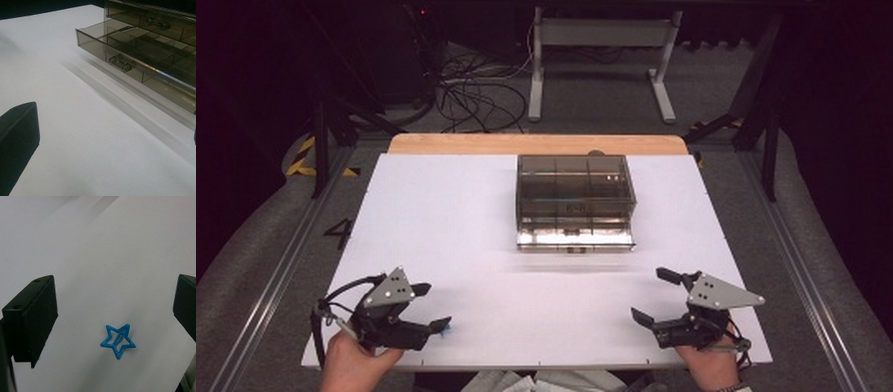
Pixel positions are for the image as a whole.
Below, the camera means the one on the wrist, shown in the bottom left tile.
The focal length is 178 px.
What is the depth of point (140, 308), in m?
0.18
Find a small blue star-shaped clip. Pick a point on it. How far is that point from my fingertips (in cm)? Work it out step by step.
Where the fingertips would meet: pixel (119, 297), depth ≈ 11.2 cm
Small blue star-shaped clip: pixel (117, 341), depth ≈ 16.3 cm
Ahead = object depth − fingertip depth = 16.3 − 11.2 = 5.1 cm
Right of the fingertips ≈ 0.3 cm
Down from the fingertips ≈ 4.1 cm
Total distance = √(ahead² + right² + down²) = √(5.1² + 0.3² + 4.1²) = 6.6 cm
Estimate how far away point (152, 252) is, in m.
0.21
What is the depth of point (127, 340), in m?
0.16
